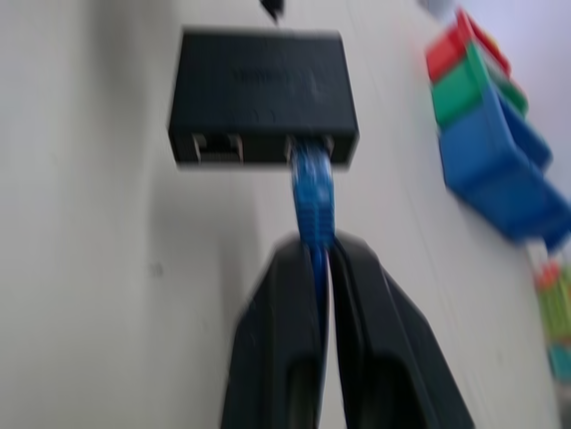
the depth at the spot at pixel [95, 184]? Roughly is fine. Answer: Approximately 6 in.
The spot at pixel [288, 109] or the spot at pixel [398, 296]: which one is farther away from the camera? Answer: Looks like the spot at pixel [288, 109].
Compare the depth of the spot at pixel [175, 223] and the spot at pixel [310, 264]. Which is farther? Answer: I think the spot at pixel [175, 223].
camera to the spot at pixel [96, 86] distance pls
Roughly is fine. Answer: About 7 in.
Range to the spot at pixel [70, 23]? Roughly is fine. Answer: Estimated at 8 in.
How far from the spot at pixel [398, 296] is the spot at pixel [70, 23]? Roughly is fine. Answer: 9 in or so.
